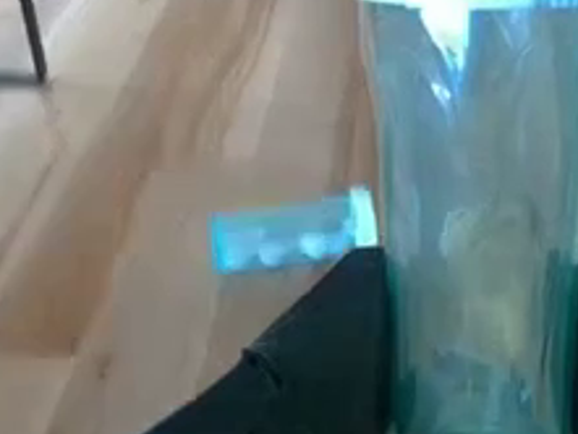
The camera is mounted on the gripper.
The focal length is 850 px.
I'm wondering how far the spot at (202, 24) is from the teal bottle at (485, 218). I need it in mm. 433mm
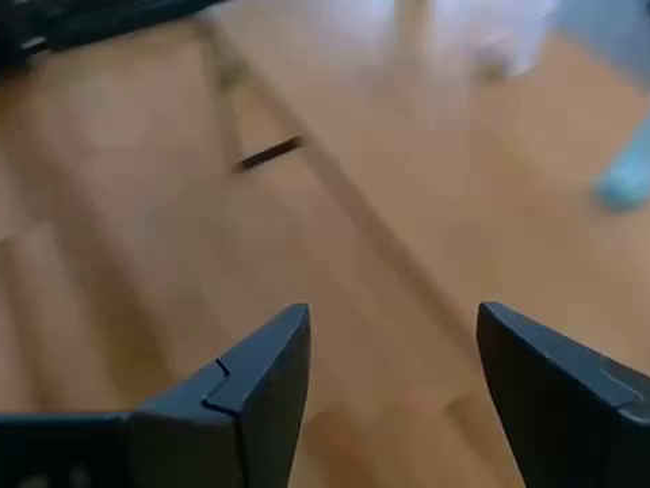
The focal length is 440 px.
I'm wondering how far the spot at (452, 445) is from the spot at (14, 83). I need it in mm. 529mm
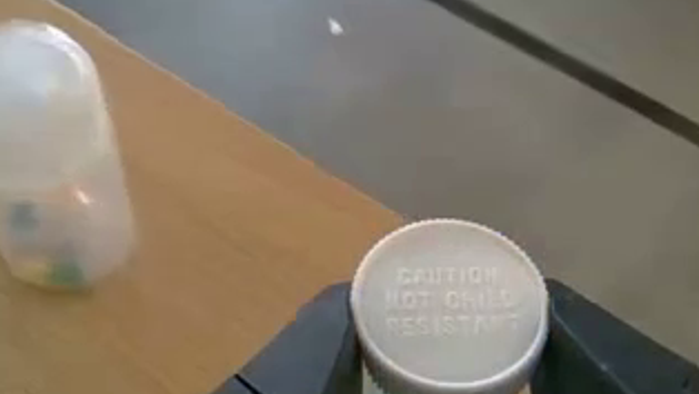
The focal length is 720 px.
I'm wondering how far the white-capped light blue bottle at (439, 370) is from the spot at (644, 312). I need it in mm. 1357mm
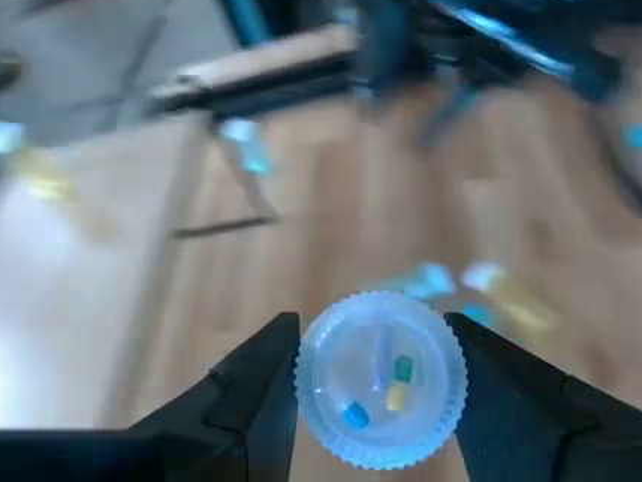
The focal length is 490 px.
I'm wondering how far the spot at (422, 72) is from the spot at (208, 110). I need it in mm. 298mm
